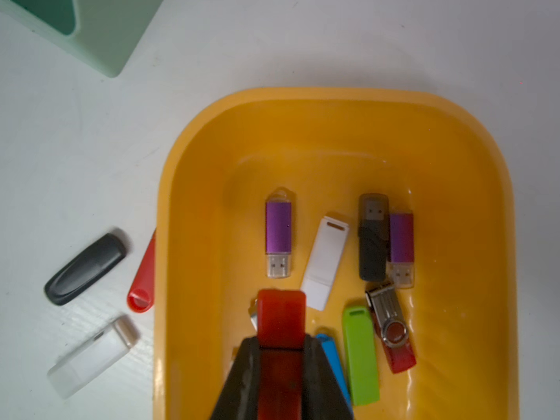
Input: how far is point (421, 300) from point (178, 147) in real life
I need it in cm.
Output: 17.6 cm
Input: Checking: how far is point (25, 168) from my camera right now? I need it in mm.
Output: 163 mm
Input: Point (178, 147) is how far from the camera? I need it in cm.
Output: 11.3 cm
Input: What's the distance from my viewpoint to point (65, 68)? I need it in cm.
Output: 16.5 cm
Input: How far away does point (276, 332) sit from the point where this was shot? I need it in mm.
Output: 85 mm
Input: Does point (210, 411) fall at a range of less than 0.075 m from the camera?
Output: Nope
